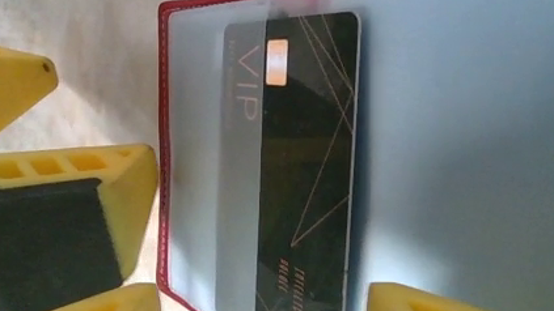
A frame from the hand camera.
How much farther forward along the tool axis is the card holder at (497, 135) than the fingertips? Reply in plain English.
In the pointing direction, the distance still to close between the jaws and the card holder at (497, 135) is 1.3cm.

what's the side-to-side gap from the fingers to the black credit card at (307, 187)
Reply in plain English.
To be in line with the black credit card at (307, 187), the fingertips should slide 1.1cm to the right.

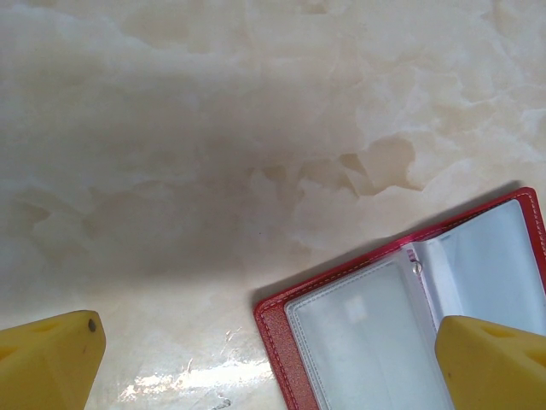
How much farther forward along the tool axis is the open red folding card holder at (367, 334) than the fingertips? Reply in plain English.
In the pointing direction, the distance still to close between the jaws and the open red folding card holder at (367, 334) is 4.3cm.

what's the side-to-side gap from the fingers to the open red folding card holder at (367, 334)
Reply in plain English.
To be in line with the open red folding card holder at (367, 334), the fingertips should slide 4.5cm to the right.

